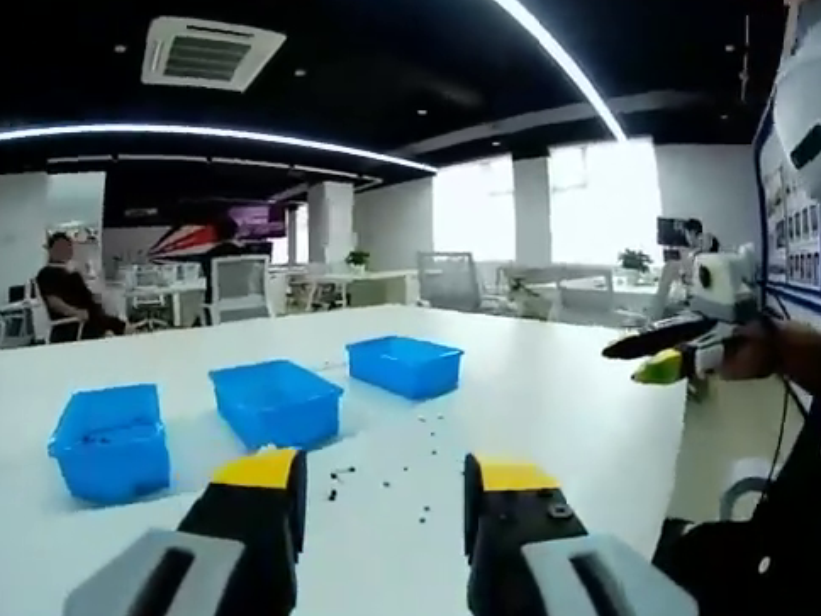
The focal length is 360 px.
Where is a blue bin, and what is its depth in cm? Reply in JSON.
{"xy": [414, 369], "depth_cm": 48.0}
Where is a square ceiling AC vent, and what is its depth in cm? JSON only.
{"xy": [189, 51], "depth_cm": 174.8}
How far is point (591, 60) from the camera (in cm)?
218.6
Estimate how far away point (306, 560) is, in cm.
19.0
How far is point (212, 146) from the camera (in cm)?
403.7
